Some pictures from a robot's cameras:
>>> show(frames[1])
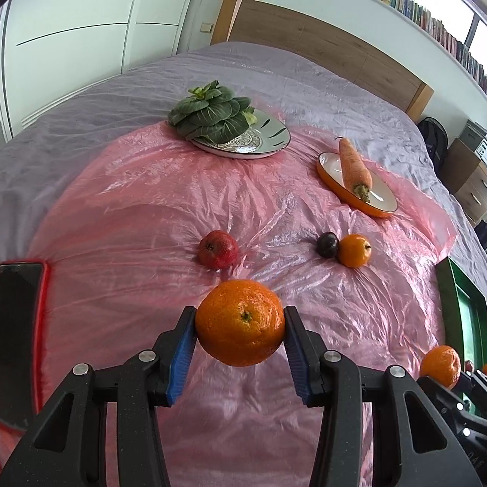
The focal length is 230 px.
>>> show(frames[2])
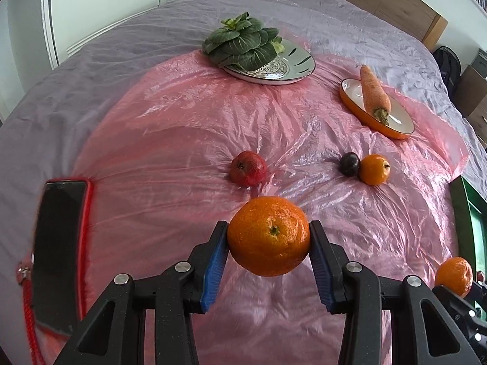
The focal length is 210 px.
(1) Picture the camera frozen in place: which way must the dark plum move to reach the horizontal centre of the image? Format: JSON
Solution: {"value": "left"}
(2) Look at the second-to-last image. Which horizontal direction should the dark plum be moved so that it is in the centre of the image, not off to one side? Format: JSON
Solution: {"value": "left"}
